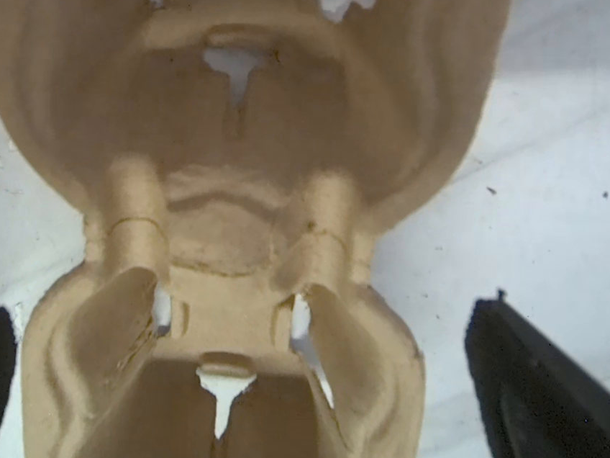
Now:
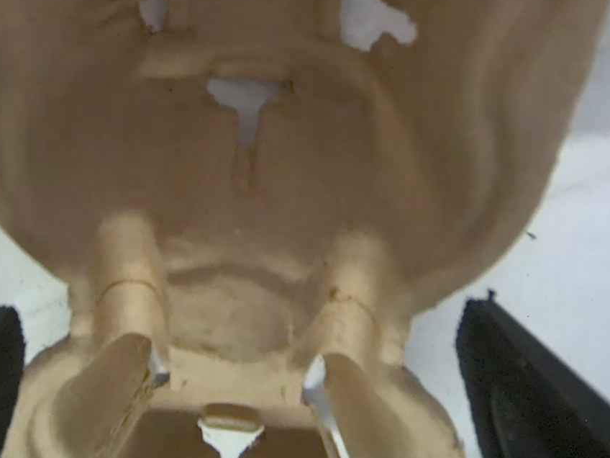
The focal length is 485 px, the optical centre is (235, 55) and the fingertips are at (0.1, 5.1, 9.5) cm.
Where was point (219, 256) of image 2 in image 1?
[211, 186]
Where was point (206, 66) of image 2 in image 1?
[201, 36]
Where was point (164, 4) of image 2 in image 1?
out of view
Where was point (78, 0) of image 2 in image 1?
out of view
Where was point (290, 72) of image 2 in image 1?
[274, 42]
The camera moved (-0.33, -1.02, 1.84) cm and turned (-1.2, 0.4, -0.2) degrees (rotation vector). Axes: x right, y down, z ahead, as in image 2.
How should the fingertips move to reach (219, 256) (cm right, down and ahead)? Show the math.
Same point in image 1: (211, 186)
Lens distortion: small
Corrected for the turn = (211, 186) rotated by (1.2, -0.4, 0.2) degrees = (207, 175)
Shift in y = 175 - 256 = -81 px
Pixels from centre = 175 - 55 = 120 px
Depth = (focal length · move down - pixels from centre · move ahead) / shift = (485 · (-1.02) - 120 · 1.84) / (-81) = (-494.7 - 220.8) / (-81) = -715.5 / (-81) = 8.8 cm
Right of the camera ≈ -0.3 cm
Down from the camera ≈ 3.4 cm
Offset = (right, down, depth) - fingertips = (-0.3, 3.4, 8.8) - (0.1, 5.1, 9.5) = (-0.4, -1.7, -0.7) cm
Is that point where the fingertips would close? maybe
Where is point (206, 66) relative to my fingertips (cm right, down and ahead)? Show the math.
Same point in image 1: (201, 36)
Lens distortion: small
Corrected for the turn = (201, 36) rotated by (1.2, -0.4, 0.2) degrees = (198, 26)
Shift in y = 26 - 66 = -40 px
Pixels from centre = 26 - 55 = -29 px
Depth = (focal length · move down - pixels from centre · move ahead) / shift = (485 · (-1.02) - (-29) · 1.84) / (-40) = (-494.7 - (-53.36)) / (-40) = -441.34 / (-40) = 11.0 cm
Right of the camera = (x - centre x) · depth / focal length = (206 - 235) · 11.0 / 485 = -0.7 cm
Down from the camera = (y - centre y) · depth / focal length = (66 - 55) · 11.0 / 485 = 0.2 cm
Offset = (right, down, depth) - fingertips = (-0.7, 0.2, 11.0) - (0.1, 5.1, 9.5) = (-0.8, -4.9, 1.5) cm
Is that point where the fingertips would close? no
